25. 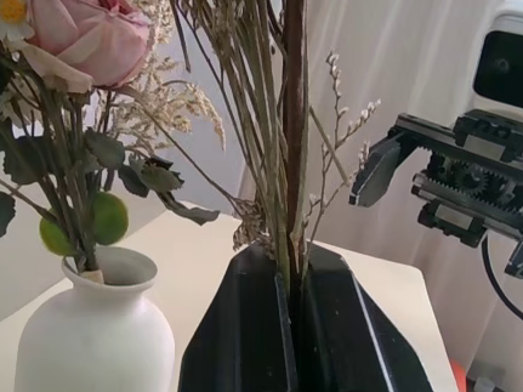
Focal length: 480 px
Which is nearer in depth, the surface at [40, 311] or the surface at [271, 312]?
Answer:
The surface at [271, 312]
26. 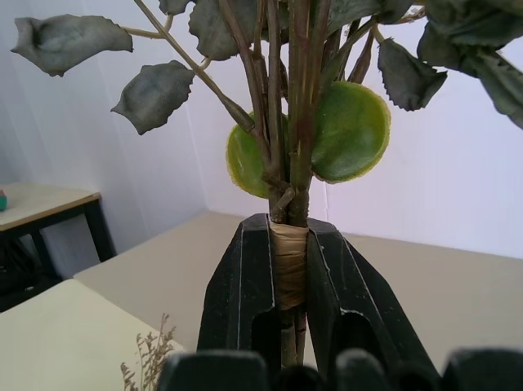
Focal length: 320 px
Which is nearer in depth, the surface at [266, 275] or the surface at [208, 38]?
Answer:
The surface at [266, 275]
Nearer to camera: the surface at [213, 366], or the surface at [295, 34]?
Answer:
The surface at [213, 366]
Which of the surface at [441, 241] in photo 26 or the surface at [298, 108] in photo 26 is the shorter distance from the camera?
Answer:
The surface at [298, 108] in photo 26
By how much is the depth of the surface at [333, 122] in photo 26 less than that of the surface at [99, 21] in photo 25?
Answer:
0.075 m
